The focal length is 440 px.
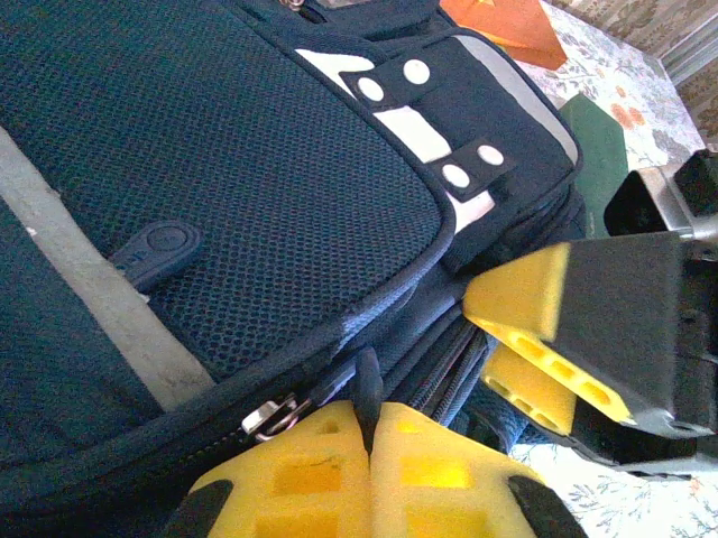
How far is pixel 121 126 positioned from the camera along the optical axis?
141mm

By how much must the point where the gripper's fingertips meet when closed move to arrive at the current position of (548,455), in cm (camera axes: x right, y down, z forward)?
(11.3, 8.1, 17.5)

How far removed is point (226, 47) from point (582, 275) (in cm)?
16.0

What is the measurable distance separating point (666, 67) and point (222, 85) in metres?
0.84

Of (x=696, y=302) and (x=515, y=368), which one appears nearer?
(x=696, y=302)

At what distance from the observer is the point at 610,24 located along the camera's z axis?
0.65 metres

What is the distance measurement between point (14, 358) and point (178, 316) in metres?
0.04

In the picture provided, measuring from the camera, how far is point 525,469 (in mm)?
66

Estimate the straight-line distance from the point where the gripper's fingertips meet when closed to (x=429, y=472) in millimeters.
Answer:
25

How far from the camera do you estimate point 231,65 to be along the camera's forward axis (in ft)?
0.56

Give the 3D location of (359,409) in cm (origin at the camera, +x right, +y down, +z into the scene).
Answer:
(-0.1, 2.7, 8.5)

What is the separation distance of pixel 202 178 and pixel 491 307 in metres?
0.11

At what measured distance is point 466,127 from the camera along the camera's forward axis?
21.4 cm

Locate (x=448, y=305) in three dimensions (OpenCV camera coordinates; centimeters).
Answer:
(3.4, 1.4, 17.3)

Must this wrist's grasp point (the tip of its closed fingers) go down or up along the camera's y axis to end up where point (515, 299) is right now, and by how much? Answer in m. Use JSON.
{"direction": "up", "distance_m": 0.024}

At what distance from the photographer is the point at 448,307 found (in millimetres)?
173

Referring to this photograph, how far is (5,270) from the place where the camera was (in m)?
0.11

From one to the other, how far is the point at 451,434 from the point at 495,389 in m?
0.12

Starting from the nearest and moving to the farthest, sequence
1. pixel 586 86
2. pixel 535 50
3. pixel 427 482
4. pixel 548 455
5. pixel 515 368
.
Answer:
pixel 427 482
pixel 515 368
pixel 548 455
pixel 535 50
pixel 586 86

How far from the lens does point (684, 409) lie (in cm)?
11.9

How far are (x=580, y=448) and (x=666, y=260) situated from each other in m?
0.08

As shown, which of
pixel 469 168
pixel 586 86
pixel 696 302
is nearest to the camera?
pixel 696 302

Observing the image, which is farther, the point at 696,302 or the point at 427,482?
the point at 696,302

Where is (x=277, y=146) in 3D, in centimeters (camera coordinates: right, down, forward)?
(-3.1, -4.5, 16.0)

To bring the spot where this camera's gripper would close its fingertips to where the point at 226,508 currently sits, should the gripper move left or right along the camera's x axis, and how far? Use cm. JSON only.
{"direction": "left", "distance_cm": 2.0}

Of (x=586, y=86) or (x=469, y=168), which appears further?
(x=586, y=86)

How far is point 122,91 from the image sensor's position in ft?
0.48
